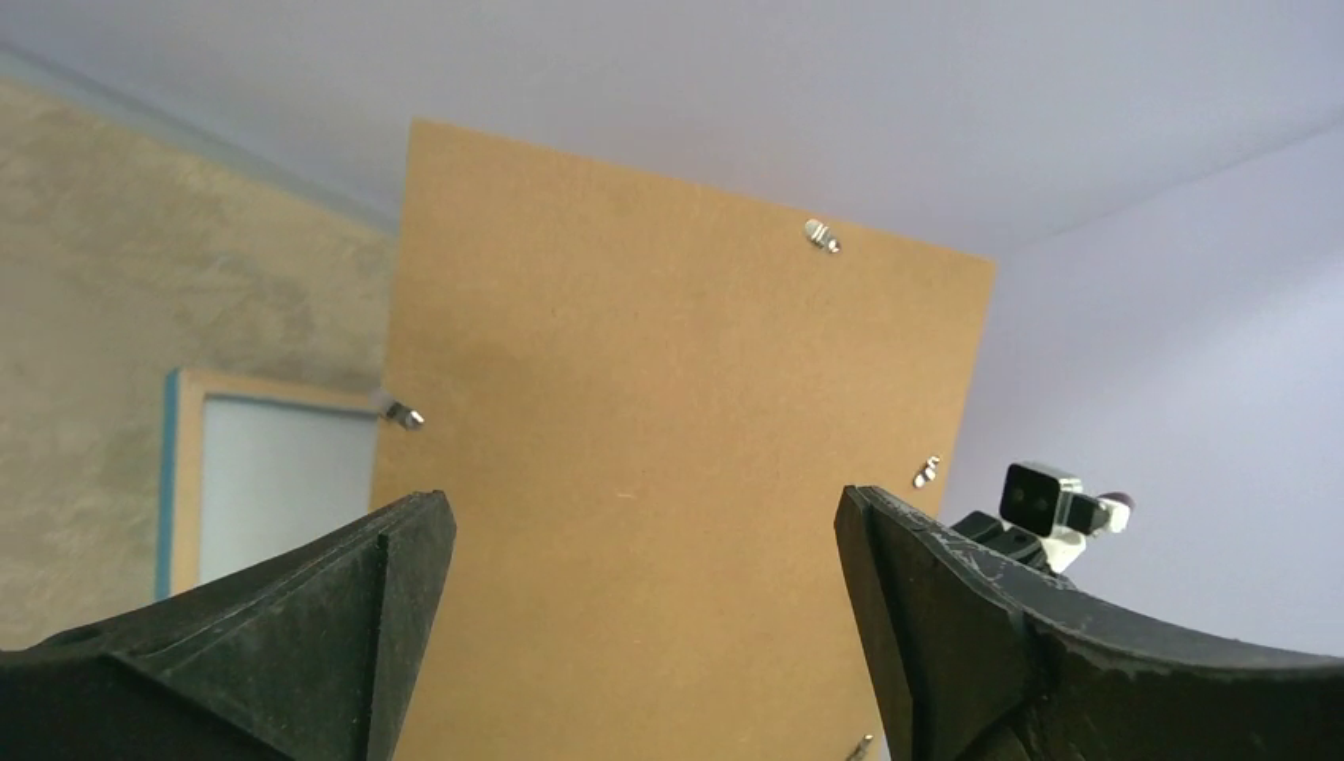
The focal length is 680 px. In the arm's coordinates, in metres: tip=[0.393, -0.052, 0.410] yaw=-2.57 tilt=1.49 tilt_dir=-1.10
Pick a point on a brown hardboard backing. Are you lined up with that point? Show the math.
Brown hardboard backing: pixel (669, 371)
Going straight down, the gripper lands at: (27, 702)
Gap right in the picture ≈ 0.087 m
Gap up in the picture ≈ 0.113 m
Picture right, in the arm's axes = (cos(yaw), sin(yaw)) = (cos(-2.57), sin(-2.57)) = (-0.841, -0.541)
Picture up, in the arm's axes = (-sin(yaw), cos(yaw)) = (0.541, -0.841)
Move = gap right × picture right + gap up × picture up = 0.087 × (-0.841, -0.541) + 0.113 × (0.541, -0.841) = (-0.012, -0.142) m
New position = tip + move = (0.393, -0.052) + (-0.012, -0.142) = (0.381, -0.194) m
Length of the move = √((-0.012)² + (-0.142)²) = 0.143 m
Lined up (within 0.02 m)? 0.143 ≥ 0.02, so no
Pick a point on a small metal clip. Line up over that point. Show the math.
Small metal clip: pixel (393, 411)
Going straight down, the gripper lands at: (27, 702)
Gap right in the picture ≈ 0.004 m
Gap up in the picture ≈ 0.075 m
Picture right, in the arm's axes = (cos(yaw), sin(yaw)) = (cos(-2.57), sin(-2.57)) = (-0.841, -0.541)
Picture up, in the arm's axes = (-sin(yaw), cos(yaw)) = (0.541, -0.841)
Move = gap right × picture right + gap up × picture up = 0.004 × (-0.841, -0.541) + 0.075 × (0.541, -0.841) = (0.037, -0.065) m
New position = tip + move = (0.393, -0.052) + (0.037, -0.065) = (0.430, -0.117) m
Length of the move = √(0.037² + (-0.065)²) = 0.075 m
Lined up before moving (within 0.02 m)? 0.075 ≥ 0.02, so no
